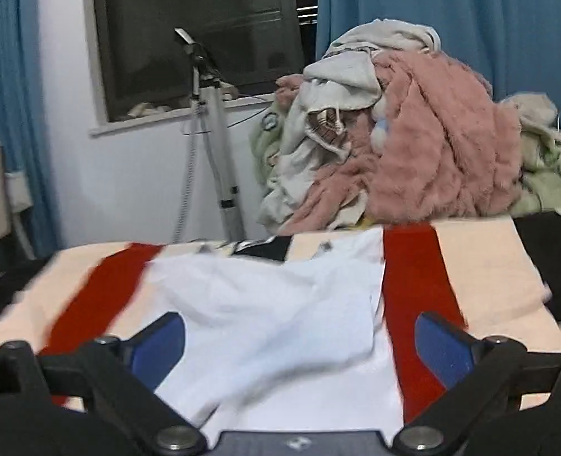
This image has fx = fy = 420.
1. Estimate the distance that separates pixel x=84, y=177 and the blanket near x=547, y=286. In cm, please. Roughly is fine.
189 cm.
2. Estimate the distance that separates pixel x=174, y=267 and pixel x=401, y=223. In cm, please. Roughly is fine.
70 cm.
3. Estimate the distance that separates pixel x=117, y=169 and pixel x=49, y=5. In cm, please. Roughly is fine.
91 cm.
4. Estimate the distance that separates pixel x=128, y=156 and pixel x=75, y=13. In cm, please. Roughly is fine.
75 cm.
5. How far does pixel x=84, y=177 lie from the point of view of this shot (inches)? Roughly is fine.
71 in.
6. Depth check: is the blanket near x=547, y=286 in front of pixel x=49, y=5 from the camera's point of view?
Yep.
